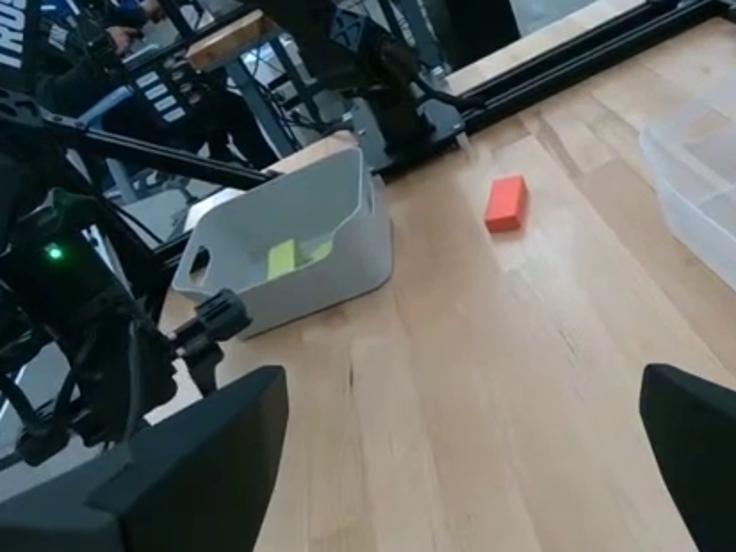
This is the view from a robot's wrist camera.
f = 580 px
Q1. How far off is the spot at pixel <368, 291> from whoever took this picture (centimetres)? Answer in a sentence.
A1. The range from the camera to the spot at pixel <368, 291> is 53.4 centimetres.

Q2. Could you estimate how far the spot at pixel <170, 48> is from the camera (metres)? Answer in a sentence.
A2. The spot at pixel <170, 48> lies at roughly 1.890 metres from the camera.

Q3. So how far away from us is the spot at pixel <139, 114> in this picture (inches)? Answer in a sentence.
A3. The range from the camera to the spot at pixel <139, 114> is 77.5 inches.

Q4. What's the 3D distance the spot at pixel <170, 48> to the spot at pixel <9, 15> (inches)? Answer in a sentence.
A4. In the real scene, the spot at pixel <170, 48> and the spot at pixel <9, 15> are separated by 65.7 inches, point to point.

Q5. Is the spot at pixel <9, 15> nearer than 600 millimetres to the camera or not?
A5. yep

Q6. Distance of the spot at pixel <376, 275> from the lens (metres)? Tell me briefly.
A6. The depth of the spot at pixel <376, 275> is 0.529 metres.

